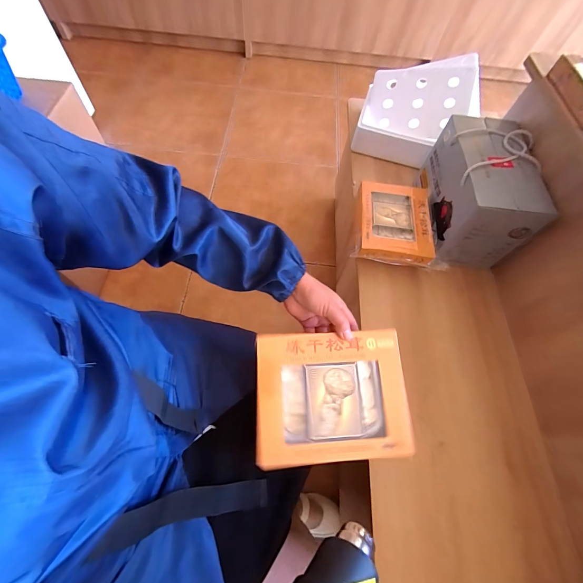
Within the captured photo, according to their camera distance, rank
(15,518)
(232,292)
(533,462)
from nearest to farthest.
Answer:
(15,518), (533,462), (232,292)

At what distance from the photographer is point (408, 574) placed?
48.0cm

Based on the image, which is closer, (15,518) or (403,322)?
(15,518)

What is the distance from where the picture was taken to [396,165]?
84.2 cm

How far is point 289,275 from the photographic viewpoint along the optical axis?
1.307 ft

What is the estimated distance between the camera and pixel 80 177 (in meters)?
0.230

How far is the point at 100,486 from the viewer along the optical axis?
194 mm

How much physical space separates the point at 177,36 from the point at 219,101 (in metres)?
0.561

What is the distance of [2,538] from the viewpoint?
0.140 m

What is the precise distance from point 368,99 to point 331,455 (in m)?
0.891

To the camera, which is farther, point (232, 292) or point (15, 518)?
point (232, 292)

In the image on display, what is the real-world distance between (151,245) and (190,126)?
1446 millimetres

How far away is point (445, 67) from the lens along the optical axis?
77.6 cm

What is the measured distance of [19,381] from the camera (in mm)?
165

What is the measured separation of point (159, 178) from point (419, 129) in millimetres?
750

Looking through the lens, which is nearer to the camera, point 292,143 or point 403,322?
point 403,322

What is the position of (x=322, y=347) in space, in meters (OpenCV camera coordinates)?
(0.042, 0.075, 0.414)

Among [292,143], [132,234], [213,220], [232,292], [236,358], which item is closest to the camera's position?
[132,234]

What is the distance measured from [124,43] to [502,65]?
2172 millimetres

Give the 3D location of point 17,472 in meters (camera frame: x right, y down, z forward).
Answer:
(-0.134, 0.088, 0.146)

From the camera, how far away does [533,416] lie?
574 millimetres

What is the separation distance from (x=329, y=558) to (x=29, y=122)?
0.414m

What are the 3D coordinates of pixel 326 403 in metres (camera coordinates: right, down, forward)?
(0.045, 0.145, 0.397)
